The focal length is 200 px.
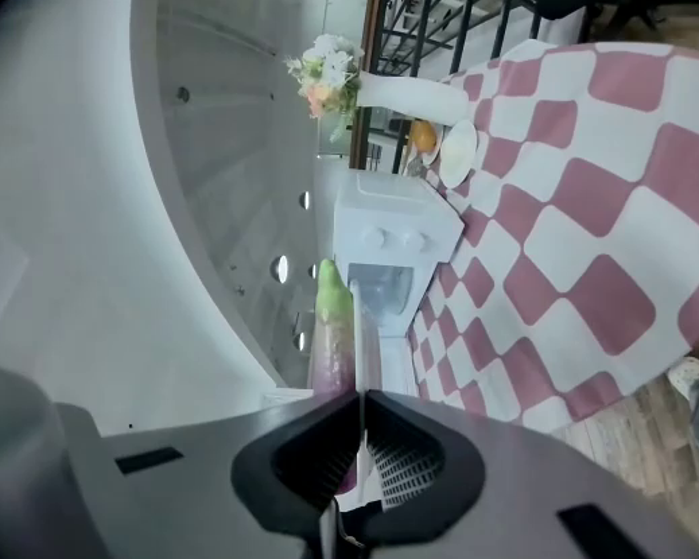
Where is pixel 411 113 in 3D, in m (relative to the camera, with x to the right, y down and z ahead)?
(0.129, -0.373, 0.375)

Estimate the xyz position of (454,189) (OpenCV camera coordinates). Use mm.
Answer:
(227, -202, 396)

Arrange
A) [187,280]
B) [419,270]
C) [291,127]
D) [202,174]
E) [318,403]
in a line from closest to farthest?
[318,403] < [419,270] < [187,280] < [202,174] < [291,127]

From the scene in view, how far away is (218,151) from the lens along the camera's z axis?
273.5cm

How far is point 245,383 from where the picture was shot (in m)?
3.177

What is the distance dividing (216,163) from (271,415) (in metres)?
3.913

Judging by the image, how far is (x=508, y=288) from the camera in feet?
0.791

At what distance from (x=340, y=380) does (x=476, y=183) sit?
39.6 cm

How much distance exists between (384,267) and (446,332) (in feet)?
1.373

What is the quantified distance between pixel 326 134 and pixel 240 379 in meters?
5.604

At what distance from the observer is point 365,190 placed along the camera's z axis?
401mm

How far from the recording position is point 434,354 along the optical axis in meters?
0.457

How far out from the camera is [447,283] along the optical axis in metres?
0.423

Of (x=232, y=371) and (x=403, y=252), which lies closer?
(x=403, y=252)

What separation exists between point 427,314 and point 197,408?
151.11 inches

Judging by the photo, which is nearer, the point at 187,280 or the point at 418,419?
the point at 418,419

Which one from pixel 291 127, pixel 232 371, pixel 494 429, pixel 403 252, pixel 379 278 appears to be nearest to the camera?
pixel 494 429

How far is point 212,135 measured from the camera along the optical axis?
2.479 m

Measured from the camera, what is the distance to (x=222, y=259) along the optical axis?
10.955ft

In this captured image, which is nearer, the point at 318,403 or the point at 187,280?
the point at 318,403

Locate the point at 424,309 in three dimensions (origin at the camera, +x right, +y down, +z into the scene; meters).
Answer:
(0.212, 0.083, 0.543)

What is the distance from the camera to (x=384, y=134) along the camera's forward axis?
4.814 metres

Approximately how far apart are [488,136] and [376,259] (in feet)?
1.060
